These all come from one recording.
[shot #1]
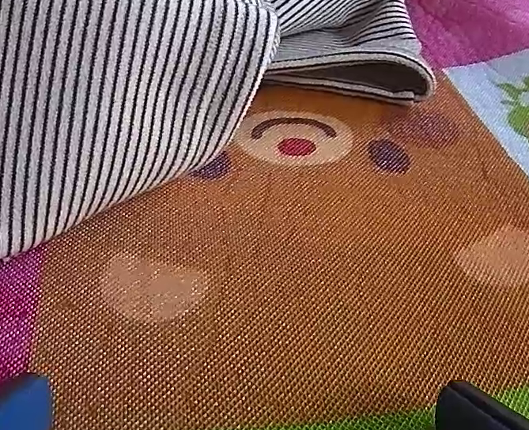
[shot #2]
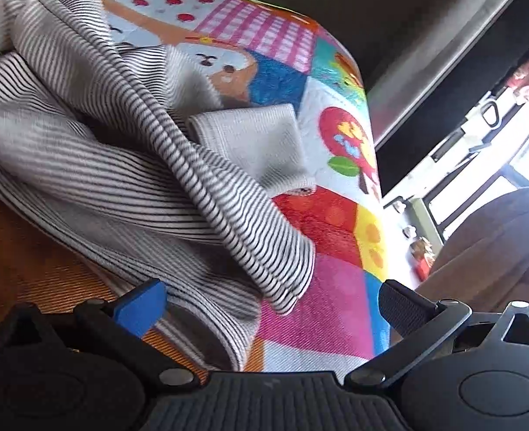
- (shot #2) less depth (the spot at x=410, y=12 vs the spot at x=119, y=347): spot at x=119, y=347
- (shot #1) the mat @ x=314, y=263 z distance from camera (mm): 191
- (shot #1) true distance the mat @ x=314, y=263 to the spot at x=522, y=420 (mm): 99
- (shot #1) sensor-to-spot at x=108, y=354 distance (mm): 159
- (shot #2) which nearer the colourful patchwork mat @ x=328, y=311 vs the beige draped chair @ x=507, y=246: colourful patchwork mat
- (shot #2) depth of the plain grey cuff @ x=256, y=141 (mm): 301
